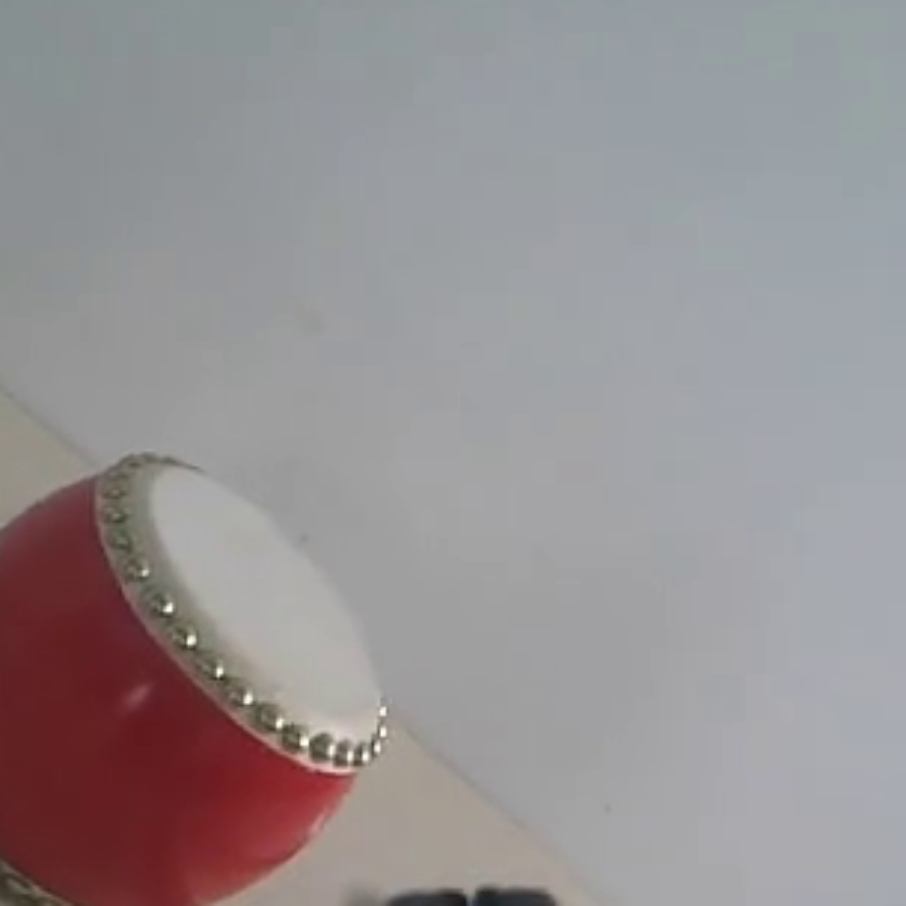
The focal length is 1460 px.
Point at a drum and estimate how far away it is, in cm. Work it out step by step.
Location: (120, 708)
Edge pixels: (37, 503), (236, 892)
Size in the image = √((236 − 37)² + (892 − 503)²) = 437 px
True size ≈ 13.2 cm
Depth = focal length × true size ÷ size in the image = 1460 × 13.2 ÷ 437 = 44.1 cm
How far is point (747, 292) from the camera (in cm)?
67.4
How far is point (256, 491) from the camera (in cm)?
70.3
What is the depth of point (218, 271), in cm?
64.4
